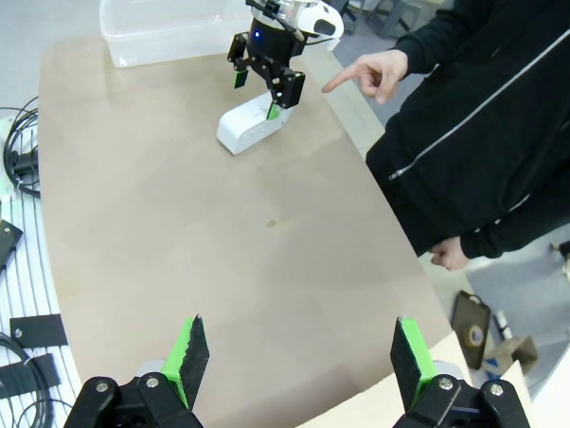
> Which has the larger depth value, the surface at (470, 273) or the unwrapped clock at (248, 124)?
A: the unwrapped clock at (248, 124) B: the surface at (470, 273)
B
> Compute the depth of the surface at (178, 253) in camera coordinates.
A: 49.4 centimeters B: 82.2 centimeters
A
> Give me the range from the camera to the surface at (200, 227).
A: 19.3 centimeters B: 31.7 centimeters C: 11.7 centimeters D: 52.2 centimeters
D
